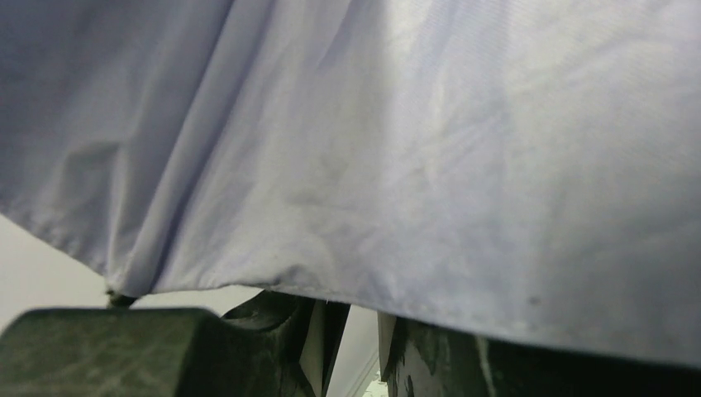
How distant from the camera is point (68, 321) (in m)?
0.034

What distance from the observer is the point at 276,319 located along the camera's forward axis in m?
0.070

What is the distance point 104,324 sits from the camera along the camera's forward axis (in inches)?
1.34

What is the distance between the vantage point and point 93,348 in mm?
32

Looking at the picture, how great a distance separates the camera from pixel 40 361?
0.031 meters

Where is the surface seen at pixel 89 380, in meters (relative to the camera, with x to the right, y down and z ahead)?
(-0.023, 0.015, 0.030)

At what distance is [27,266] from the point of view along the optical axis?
45.5 cm

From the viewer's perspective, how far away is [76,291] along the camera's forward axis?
19.03 inches

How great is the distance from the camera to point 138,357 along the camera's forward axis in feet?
0.103

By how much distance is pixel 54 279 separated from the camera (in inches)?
18.52
